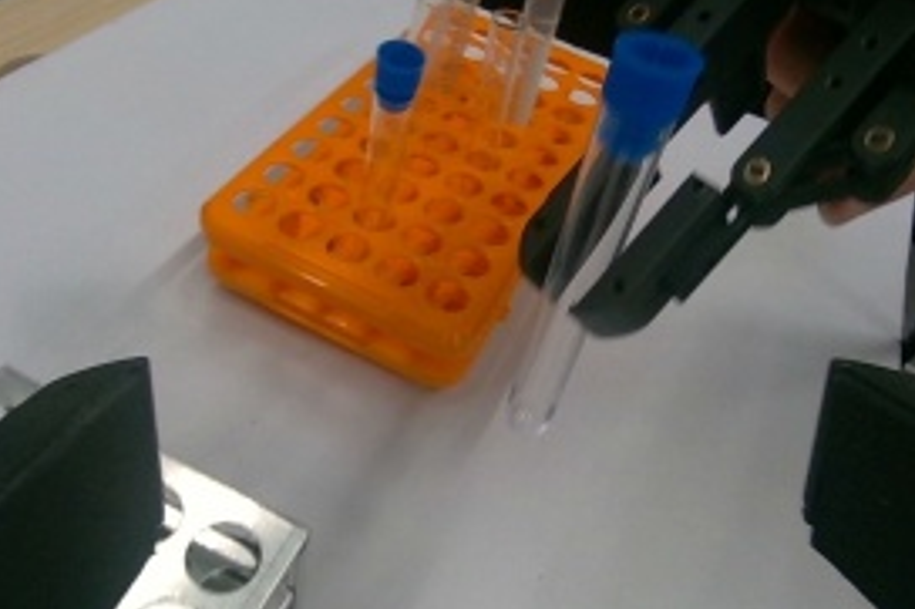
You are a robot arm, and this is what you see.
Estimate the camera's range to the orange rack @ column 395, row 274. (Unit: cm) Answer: The depth is 29.6cm.
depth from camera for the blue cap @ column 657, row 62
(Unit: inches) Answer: That's 5.3in.
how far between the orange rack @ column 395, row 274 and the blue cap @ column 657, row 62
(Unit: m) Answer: I'd say 0.172m.
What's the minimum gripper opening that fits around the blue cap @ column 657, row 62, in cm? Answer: It's about 1.4cm across.
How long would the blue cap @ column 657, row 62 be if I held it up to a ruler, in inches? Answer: Roughly 0.9in at its longest.
